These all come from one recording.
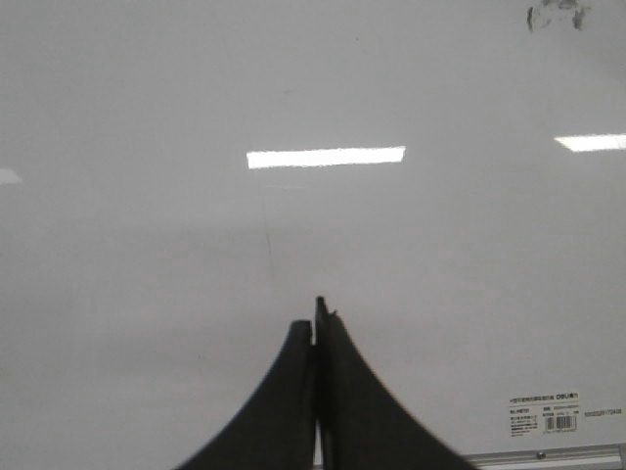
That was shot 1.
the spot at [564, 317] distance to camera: 32.0 cm
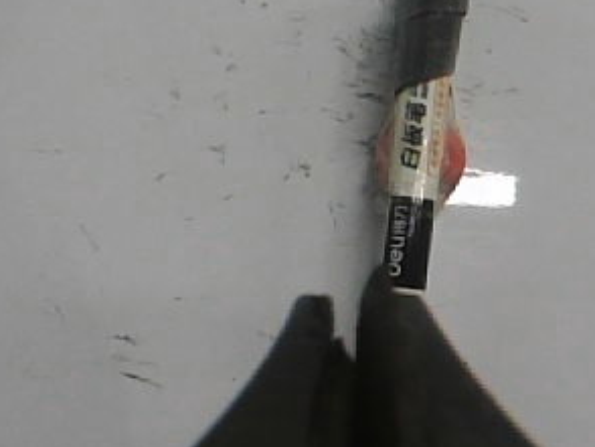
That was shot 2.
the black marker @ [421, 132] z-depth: 30.9 cm
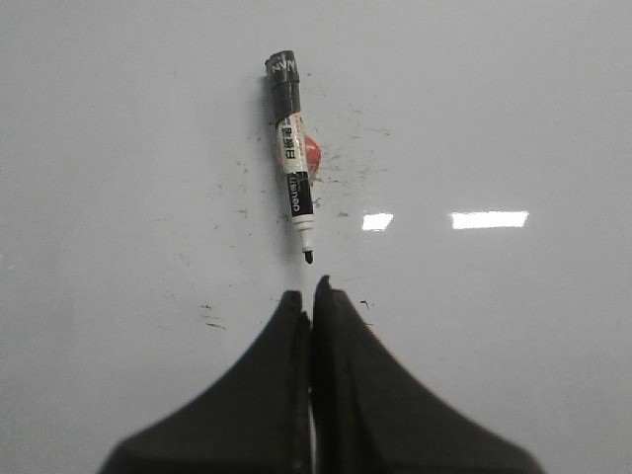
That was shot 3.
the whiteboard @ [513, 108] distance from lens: 34.4 cm
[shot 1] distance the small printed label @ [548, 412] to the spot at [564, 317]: 6.7 cm
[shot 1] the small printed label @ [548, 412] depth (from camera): 33.0 cm
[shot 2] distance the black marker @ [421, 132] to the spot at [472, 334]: 7.5 cm
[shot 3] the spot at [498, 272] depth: 33.4 cm
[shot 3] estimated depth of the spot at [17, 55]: 34.7 cm
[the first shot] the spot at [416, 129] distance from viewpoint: 31.0 cm
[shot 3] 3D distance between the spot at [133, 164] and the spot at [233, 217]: 7.9 cm
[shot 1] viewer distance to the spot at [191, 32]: 30.6 cm
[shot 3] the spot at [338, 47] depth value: 35.0 cm
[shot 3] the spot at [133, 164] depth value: 33.9 cm
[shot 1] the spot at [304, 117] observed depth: 30.8 cm
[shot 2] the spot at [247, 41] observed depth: 33.9 cm
